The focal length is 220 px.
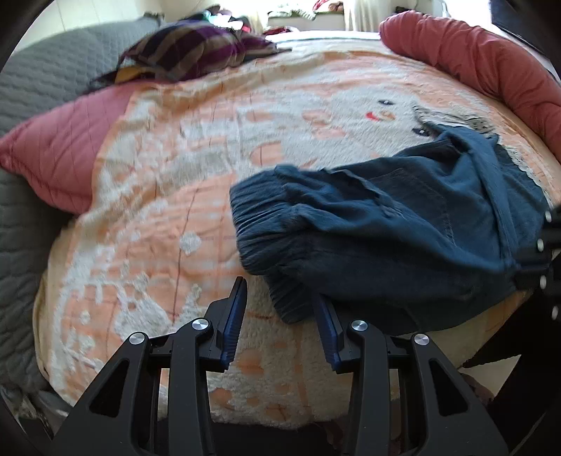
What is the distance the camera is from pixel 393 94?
0.344m

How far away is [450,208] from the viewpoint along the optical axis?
0.474 ft

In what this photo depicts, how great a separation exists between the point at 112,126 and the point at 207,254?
346mm

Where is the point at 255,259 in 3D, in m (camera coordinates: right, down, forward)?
(-0.013, 0.016, 0.123)

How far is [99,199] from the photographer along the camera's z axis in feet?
0.797

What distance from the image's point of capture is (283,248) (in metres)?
0.118

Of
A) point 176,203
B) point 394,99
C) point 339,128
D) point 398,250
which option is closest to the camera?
point 398,250

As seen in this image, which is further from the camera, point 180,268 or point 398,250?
point 180,268

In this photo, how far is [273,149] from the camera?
0.895ft

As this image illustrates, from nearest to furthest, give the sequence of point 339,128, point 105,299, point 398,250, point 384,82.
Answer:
point 398,250, point 105,299, point 339,128, point 384,82

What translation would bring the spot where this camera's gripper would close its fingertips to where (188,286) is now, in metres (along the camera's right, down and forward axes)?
(-0.077, 0.012, 0.040)

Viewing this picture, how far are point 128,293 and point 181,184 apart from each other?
0.158 metres

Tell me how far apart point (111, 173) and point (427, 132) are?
503mm

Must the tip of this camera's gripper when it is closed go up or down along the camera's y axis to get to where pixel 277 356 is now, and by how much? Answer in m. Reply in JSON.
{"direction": "down", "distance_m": 0.052}

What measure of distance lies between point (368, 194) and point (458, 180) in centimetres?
14.2

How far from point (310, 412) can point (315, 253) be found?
0.121m

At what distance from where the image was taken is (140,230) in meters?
0.218

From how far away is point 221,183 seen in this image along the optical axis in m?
0.250

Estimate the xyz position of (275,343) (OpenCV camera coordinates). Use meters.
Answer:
(-0.002, 0.079, 0.138)

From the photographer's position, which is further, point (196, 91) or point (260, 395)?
point (196, 91)

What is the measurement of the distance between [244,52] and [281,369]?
88.1cm

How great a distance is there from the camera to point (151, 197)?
0.262m

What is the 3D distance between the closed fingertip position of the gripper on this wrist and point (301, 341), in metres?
0.046

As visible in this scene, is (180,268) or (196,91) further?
(196,91)

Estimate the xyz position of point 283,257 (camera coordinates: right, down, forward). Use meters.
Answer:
(0.003, 0.014, 0.117)

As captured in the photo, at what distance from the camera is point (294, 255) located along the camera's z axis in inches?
4.52

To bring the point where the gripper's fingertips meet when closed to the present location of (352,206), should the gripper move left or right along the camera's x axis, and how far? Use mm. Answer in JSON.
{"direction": "right", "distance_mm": 40}
